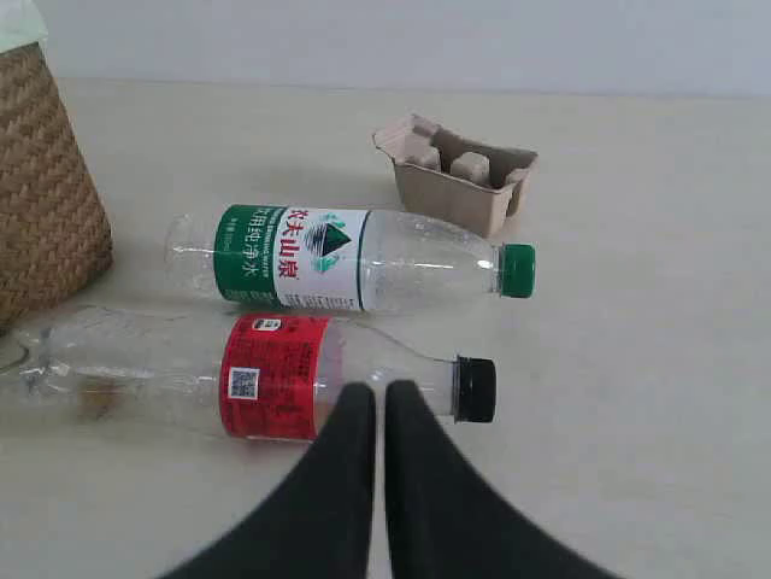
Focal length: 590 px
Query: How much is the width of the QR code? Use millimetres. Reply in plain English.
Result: Somewhere near 15 mm.
